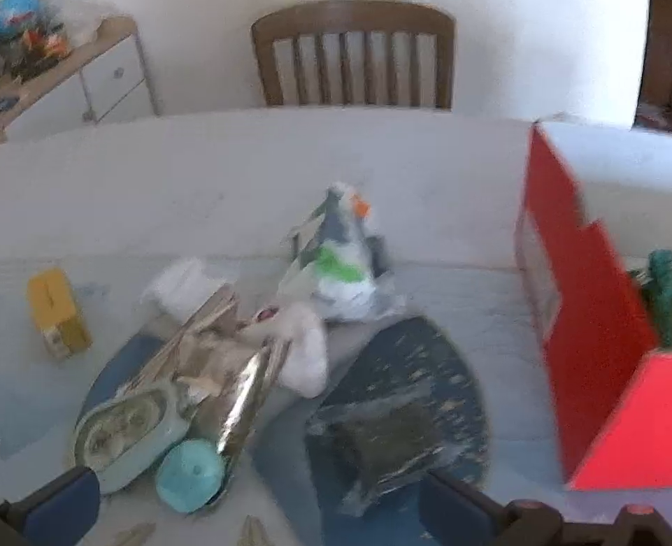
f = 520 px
the dark packet z-depth ... 24.7 cm
the silvery wrapper located at (x=245, y=400) depth from viewpoint ... 25.3 cm
which nearer the point at (x=375, y=161) or the point at (x=133, y=37) ... the point at (x=375, y=161)
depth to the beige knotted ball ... beige knotted ball not visible
pixel of the sideboard ... (x=49, y=79)
